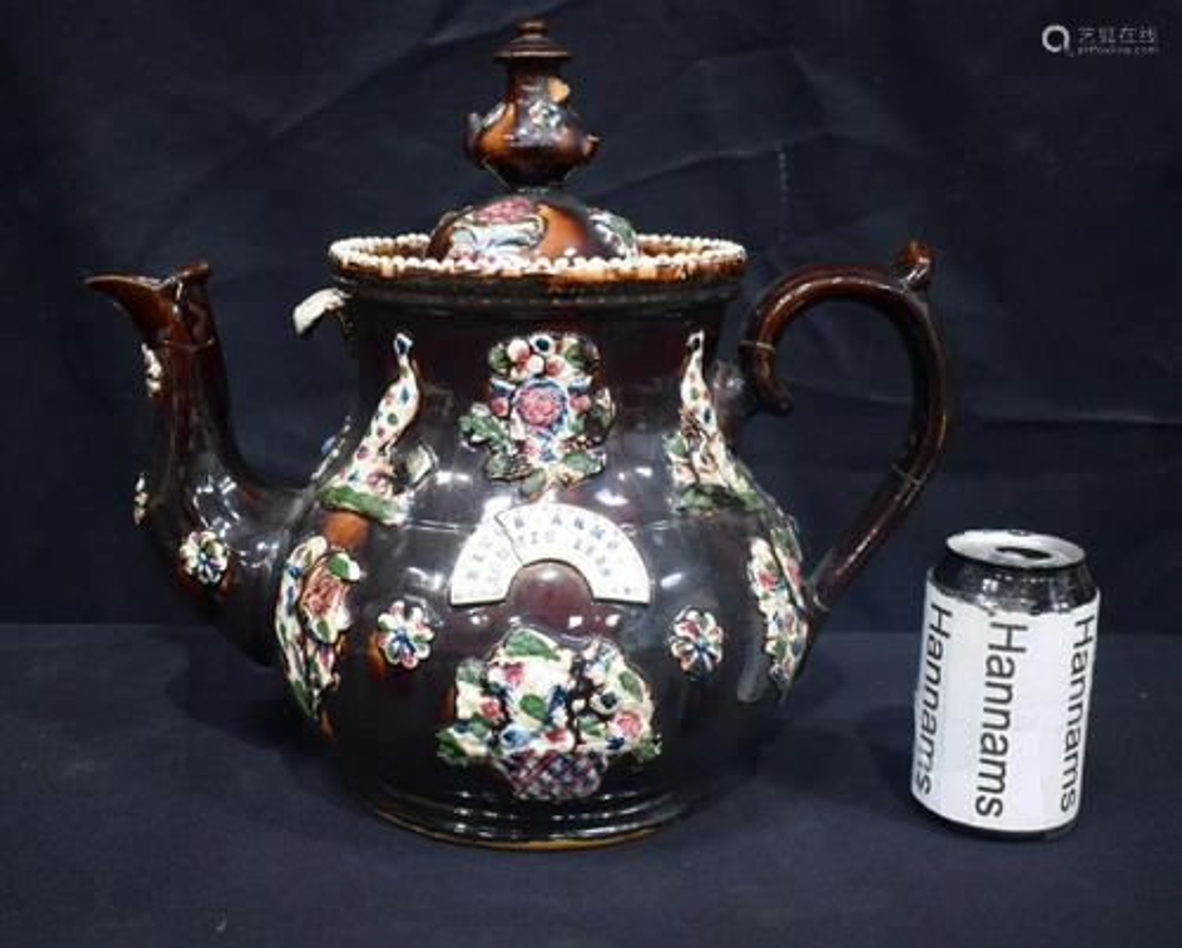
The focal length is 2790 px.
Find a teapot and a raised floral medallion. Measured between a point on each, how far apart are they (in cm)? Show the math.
Teapot: pixel (521, 495), depth ~ 98.9 cm
Raised floral medallion: pixel (549, 715), depth ~ 97.3 cm
Difference in the image plane ~ 7.7 cm
Depth difference = 98.9 - 97.3 = 1.6 cm
Straight-line distance = sqrt(difference in the image plane**2 + depth difference**2) = sqrt(7.7**2 + 1.6**2) = 7.9 cm
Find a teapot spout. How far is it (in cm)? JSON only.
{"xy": [199, 464], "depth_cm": 106.5}
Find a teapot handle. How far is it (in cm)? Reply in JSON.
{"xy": [923, 379], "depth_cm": 105.2}
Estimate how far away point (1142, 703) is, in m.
1.203
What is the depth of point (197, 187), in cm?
124.5
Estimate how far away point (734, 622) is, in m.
1.000
